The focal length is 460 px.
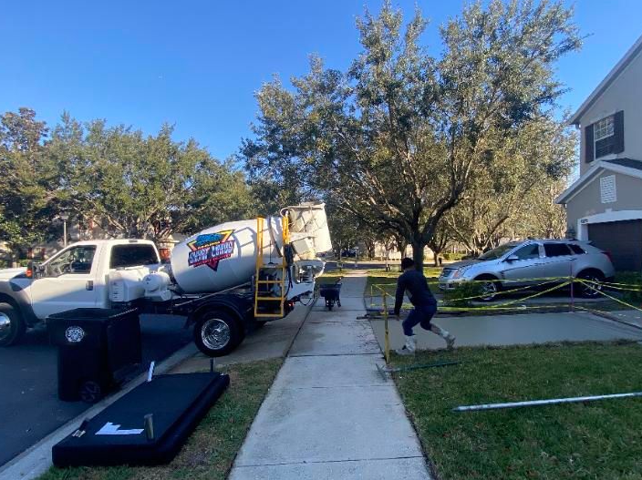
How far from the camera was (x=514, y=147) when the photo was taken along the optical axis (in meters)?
16.2

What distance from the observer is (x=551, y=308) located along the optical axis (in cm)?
1076

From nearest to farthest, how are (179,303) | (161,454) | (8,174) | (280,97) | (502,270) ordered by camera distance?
(161,454)
(179,303)
(502,270)
(280,97)
(8,174)

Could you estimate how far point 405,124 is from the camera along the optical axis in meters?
14.8

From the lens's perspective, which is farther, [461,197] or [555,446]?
[461,197]

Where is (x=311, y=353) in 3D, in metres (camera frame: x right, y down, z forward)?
(-0.15, 1.85, 7.51)

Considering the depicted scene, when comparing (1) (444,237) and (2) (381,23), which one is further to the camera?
(1) (444,237)

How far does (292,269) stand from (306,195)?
1114 cm

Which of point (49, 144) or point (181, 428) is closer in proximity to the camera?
point (181, 428)

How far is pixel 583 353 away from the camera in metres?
6.65

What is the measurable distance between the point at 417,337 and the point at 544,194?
2819 centimetres

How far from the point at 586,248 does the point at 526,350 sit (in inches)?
297

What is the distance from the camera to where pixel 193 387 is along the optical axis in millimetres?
5093

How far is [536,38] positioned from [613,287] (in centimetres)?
795

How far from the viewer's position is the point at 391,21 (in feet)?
49.1

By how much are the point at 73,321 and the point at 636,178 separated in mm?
13528

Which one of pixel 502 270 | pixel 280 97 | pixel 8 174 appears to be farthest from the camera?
pixel 8 174

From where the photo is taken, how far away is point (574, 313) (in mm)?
10253

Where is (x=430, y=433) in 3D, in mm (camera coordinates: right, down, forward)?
(983, 1726, 4120)

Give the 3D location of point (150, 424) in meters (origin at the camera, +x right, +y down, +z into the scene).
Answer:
(-1.38, 1.51, 3.78)

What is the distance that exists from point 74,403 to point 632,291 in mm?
12683

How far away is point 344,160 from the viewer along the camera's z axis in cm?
1741

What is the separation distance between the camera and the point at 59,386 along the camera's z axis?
5596mm
